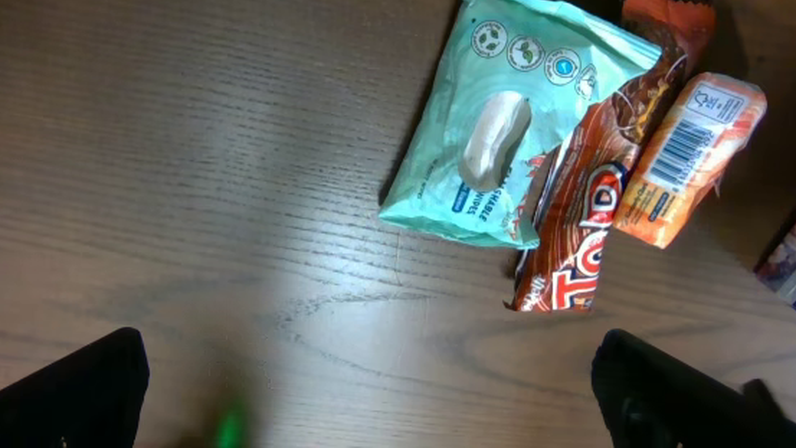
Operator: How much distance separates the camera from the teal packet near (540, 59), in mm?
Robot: 179 millimetres
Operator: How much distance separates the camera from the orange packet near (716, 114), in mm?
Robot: 199 millimetres
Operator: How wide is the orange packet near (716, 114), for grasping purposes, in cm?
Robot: 3.4 centimetres
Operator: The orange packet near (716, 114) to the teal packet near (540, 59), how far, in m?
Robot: 0.087 metres
